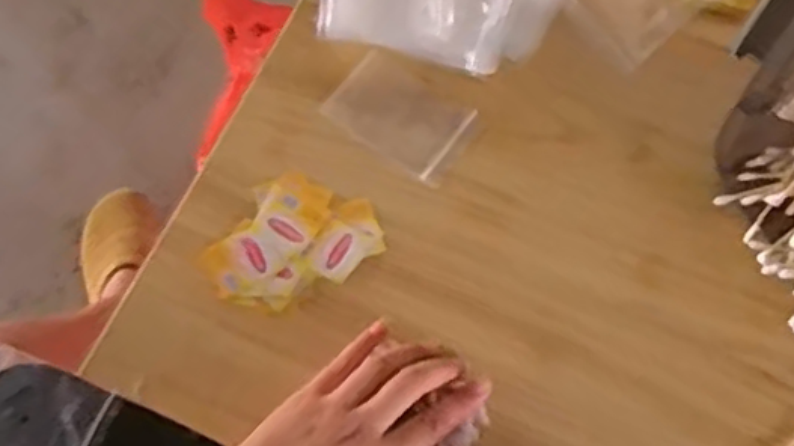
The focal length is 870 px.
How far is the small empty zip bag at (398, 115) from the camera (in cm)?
63.9
